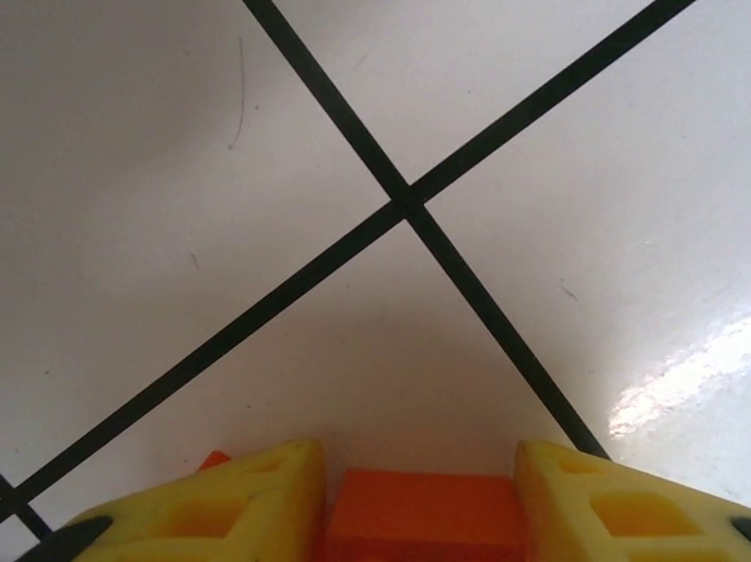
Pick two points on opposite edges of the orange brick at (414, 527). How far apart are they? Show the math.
Physical size ≈ 3.3 cm
Edge pixels: (327, 527), (525, 527)
Apparent size = 525 − 327 = 198 px
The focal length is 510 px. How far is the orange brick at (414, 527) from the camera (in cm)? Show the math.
Depth = focal length × physical size ÷ apparent size = 510 × 3.3 ÷ 198 = 8.5 cm
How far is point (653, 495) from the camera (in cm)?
7.0
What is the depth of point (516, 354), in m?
0.092
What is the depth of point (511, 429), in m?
0.094
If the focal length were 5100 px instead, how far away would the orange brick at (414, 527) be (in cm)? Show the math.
Depth = focal length × physical size ÷ apparent size = 5100 × 3.3 ÷ 198 = 85.0 cm
